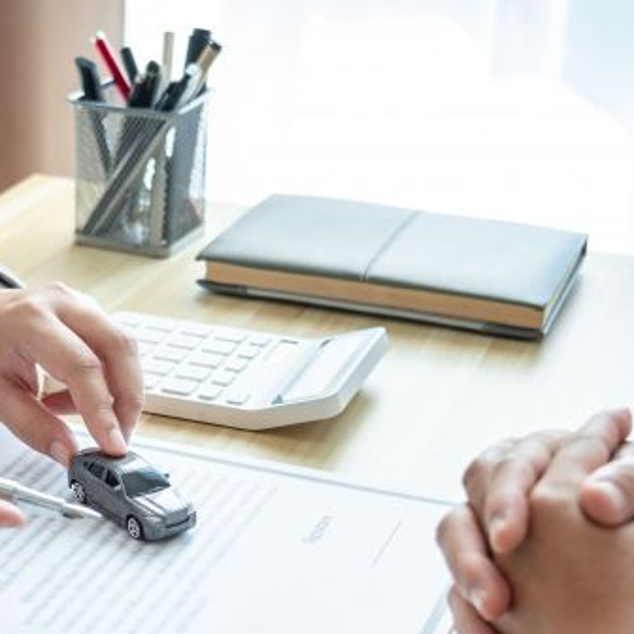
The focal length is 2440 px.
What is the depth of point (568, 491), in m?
0.912
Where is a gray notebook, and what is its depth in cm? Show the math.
Location: (399, 263)
Opposite edges: (206, 248), (576, 282)
Size in pixels = sqrt((576 - 206)**2 + (282 - 248)**2) = 372 px
Physical size ~ 18.5 cm
Depth = focal length * physical size / size in pixels = 2440 * 18.5 / 372 = 121.3 cm
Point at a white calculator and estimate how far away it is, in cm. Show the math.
Location: (250, 372)
Opposite edges: (142, 367), (365, 376)
Size in pixels = sqrt((365 - 142)**2 + (376 - 367)**2) = 223 px
Physical size ~ 10.0 cm
Depth = focal length * physical size / size in pixels = 2440 * 10.0 / 223 = 109.4 cm
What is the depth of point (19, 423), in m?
1.037
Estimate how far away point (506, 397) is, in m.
1.109
